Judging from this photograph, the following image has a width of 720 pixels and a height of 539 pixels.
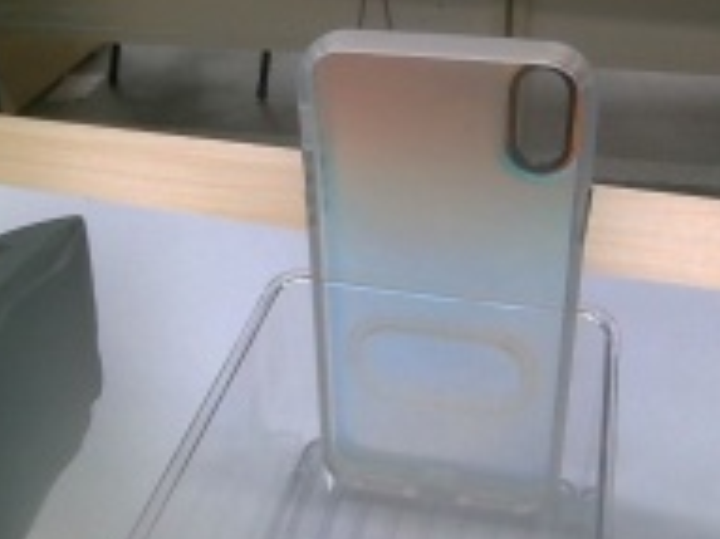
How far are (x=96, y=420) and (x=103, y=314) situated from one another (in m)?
0.058

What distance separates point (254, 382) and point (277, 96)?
1.748 metres

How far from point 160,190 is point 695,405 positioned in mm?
299

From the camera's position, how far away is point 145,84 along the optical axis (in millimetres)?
2085

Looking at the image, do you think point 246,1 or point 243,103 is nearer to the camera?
point 246,1

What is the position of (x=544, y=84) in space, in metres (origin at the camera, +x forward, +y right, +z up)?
(0.190, 0.044, 0.044)

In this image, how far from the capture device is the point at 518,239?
21.8cm

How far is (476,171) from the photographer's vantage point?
209 millimetres

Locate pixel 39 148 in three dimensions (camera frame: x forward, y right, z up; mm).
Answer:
(504, -196, 75)

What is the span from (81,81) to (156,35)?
0.651 meters

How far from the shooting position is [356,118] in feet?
0.682

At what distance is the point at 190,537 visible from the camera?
0.262 metres

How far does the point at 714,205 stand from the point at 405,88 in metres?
0.281

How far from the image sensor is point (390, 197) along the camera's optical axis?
21.9 centimetres

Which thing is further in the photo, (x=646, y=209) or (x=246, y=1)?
(x=246, y=1)

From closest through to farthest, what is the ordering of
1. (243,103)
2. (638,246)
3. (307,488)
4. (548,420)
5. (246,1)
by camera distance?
(548,420), (307,488), (638,246), (246,1), (243,103)

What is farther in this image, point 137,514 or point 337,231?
point 137,514

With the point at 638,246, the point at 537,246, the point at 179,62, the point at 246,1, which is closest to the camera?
the point at 537,246

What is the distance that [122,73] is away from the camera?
2.145 meters

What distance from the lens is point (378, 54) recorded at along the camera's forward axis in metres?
0.196

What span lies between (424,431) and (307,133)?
0.108 metres

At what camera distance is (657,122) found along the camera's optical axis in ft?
5.817

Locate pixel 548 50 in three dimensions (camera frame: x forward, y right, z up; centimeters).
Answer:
(19.0, 4.5, 5.2)
